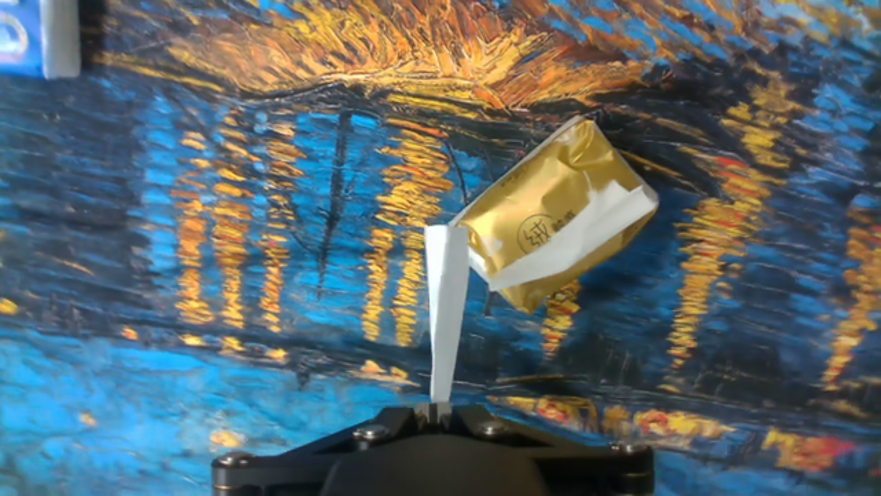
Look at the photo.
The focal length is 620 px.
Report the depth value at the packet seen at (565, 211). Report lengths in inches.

17.3

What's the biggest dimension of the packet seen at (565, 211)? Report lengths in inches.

5.3

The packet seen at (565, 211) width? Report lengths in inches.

3.7

